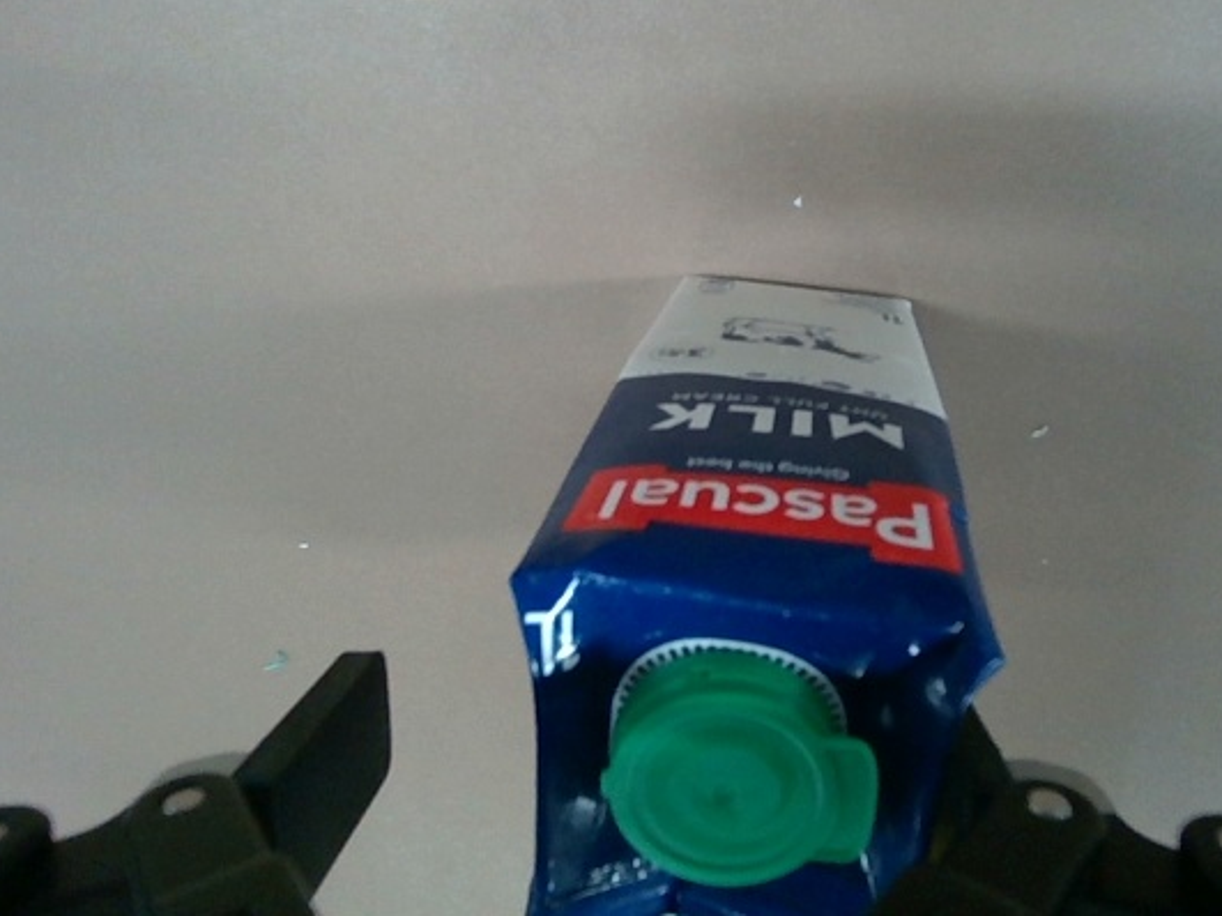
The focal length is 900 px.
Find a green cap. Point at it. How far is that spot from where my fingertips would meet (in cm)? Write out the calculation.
Where the fingertips would meet: at (644, 710), depth ≈ 16.4 cm
Green cap: at (735, 783), depth ≈ 11.6 cm
Forward = object depth - fingertip depth = 11.6 - 16.4 = -4.8 cm
Right of the fingertips ≈ 1.5 cm
Down from the fingertips ≈ -0.8 cm
Distance = √(forward² + right² + down²) = √((-4.8)² + 1.5² + (-0.8)²) = 5.1 cm
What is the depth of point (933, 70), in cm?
27.1
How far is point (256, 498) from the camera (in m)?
0.337
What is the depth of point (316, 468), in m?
0.331
